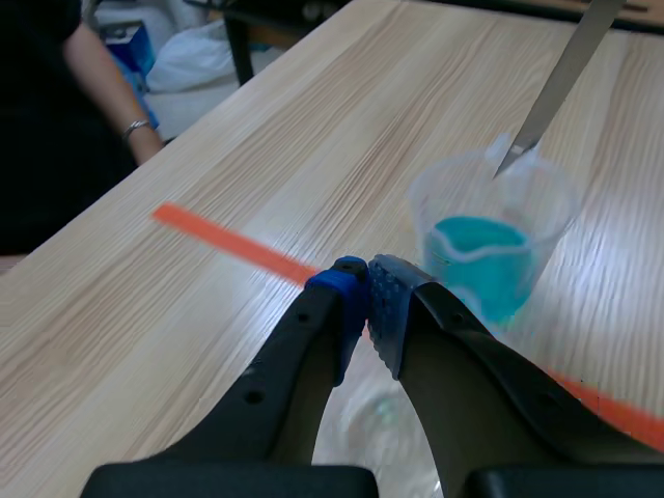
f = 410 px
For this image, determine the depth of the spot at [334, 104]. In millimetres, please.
472
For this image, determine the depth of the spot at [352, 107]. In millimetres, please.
466
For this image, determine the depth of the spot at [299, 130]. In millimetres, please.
447
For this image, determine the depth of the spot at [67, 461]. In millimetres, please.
252
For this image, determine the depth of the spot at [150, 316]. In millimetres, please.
313
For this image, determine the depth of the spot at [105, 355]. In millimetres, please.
295
